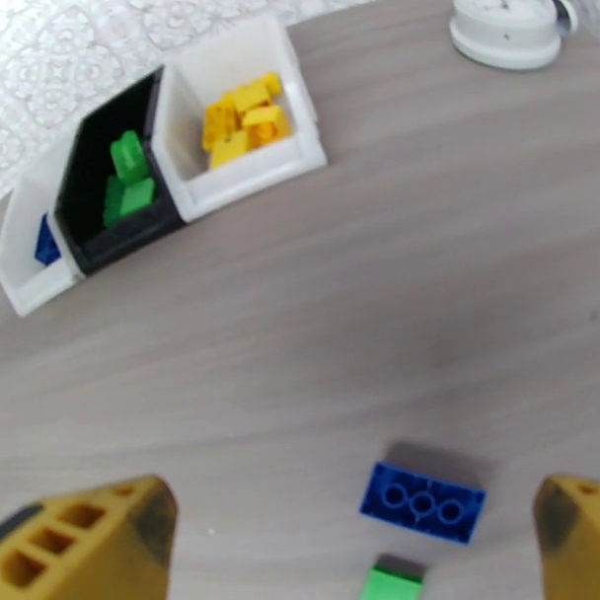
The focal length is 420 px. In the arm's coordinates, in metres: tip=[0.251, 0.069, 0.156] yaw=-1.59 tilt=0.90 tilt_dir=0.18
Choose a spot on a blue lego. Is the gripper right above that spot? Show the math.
Blue lego: pixel (418, 502)
Where the gripper would land: (423, 484)
Gap right in the picture: about -0.003 m
Gap up in the picture: about -0.010 m
Picture right, in the arm's axes = (cos(yaw), sin(yaw)) = (cos(-1.59), sin(-1.59)) = (-0.019, -1.000)
Picture up, in the arm's axes = (-sin(yaw), cos(yaw)) = (1.000, -0.019)
Move = gap right * picture right + gap up * picture up = -0.003 * (-0.019, -1.000) + (-0.010) * (1.000, -0.019) = (-0.010, 0.003) m
Target = tip + move = (0.251, 0.069) + (-0.010, 0.003) = (0.241, 0.072) m
Distance to move = sqrt((-0.010)^2 + 0.003^2) = 0.010 m
Lined up (within 0.02 m)? 0.010 < 0.02, so yes
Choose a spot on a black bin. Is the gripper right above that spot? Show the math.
Black bin: pixel (96, 247)
Where the gripper would land: (423, 484)
Gap right in the picture: about -0.261 m
Gap up in the picture: about 0.174 m
Picture right, in the arm's axes = (cos(yaw), sin(yaw)) = (cos(-1.59), sin(-1.59)) = (-0.019, -1.000)
Picture up, in the arm's axes = (-sin(yaw), cos(yaw)) = (1.000, -0.019)
Move = gap right * picture right + gap up * picture up = -0.261 * (-0.019, -1.000) + 0.174 * (1.000, -0.019) = (0.179, 0.258) m
Target = tip + move = (0.251, 0.069) + (0.179, 0.258) = (0.430, 0.327) m
Distance to move = sqrt(0.179^2 + 0.258^2) = 0.314 m
Lined up (within 0.02 m)? 0.314 >= 0.02, so no
